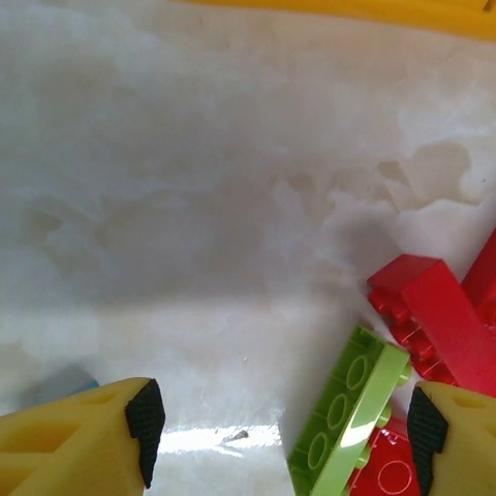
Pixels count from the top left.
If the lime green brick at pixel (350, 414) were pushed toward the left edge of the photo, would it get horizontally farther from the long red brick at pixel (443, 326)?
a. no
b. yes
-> b.
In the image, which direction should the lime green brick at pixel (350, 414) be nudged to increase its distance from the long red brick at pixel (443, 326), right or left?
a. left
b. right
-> a.
